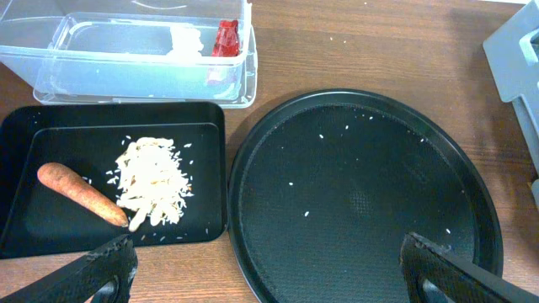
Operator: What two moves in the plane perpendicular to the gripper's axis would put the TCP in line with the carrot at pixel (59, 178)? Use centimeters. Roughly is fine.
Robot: Move the gripper 25 cm to the left and 9 cm down.
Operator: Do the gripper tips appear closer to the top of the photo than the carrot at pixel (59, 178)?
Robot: No.
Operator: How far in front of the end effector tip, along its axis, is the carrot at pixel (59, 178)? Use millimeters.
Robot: 198 mm.
